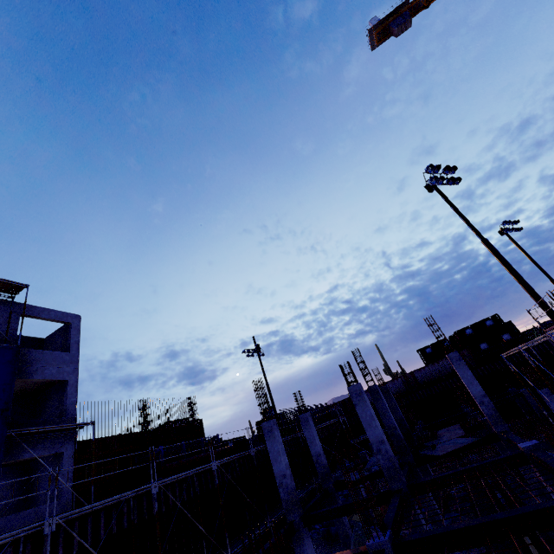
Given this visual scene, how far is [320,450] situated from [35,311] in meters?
20.2

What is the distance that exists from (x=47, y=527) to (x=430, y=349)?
47.6 m

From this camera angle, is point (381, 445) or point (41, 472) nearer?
point (381, 445)

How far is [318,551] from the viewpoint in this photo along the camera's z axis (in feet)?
60.1

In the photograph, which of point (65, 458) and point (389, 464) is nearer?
point (389, 464)

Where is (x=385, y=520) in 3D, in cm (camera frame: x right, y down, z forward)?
(336, 754, 857)

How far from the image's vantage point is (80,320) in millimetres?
20078

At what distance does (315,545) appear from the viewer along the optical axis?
1983cm

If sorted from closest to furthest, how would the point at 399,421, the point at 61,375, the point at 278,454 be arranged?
the point at 278,454 < the point at 61,375 < the point at 399,421

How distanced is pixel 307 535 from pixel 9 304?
20510 mm

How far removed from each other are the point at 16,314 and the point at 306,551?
2004cm

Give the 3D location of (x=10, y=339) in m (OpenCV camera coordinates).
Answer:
(-15.22, 3.59, 15.84)

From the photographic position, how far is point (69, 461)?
15352 mm

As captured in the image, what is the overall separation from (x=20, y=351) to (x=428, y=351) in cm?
4850

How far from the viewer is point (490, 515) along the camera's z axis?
6562mm

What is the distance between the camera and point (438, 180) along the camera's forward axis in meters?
18.1

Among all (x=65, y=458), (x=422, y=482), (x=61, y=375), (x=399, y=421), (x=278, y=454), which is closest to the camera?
(x=422, y=482)

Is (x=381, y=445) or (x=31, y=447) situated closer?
(x=381, y=445)

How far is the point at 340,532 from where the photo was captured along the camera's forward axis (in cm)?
1554

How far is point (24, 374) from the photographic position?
15.6 meters

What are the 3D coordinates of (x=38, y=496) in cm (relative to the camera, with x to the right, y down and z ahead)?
(-1350, 1242, 1568)

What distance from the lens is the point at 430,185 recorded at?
1942 centimetres

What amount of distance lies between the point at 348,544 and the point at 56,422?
57.9 feet
